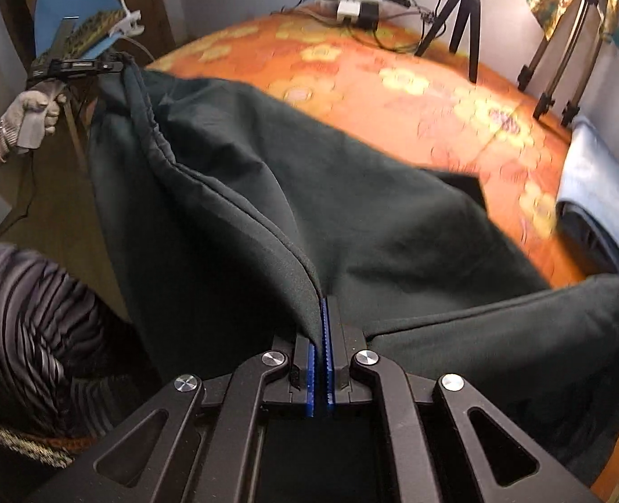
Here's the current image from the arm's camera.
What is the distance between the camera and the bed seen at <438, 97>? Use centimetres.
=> 28.5 cm.
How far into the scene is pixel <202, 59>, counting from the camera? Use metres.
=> 0.395 m.
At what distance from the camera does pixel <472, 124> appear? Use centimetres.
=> 26.1 cm.
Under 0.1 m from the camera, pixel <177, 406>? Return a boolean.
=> True
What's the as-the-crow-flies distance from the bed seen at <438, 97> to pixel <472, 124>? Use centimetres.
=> 5.8 cm.
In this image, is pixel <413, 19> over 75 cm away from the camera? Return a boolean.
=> False
